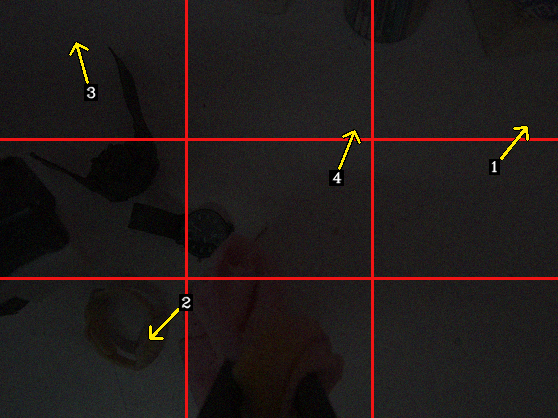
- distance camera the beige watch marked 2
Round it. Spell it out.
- twenty-one centimetres
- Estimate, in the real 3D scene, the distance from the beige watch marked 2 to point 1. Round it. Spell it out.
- thirty-eight centimetres
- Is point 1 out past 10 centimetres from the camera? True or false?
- true
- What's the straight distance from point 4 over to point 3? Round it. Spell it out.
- thirty-one centimetres
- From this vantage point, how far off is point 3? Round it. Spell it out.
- thirty centimetres
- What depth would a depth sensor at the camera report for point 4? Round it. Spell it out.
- twenty-eight centimetres
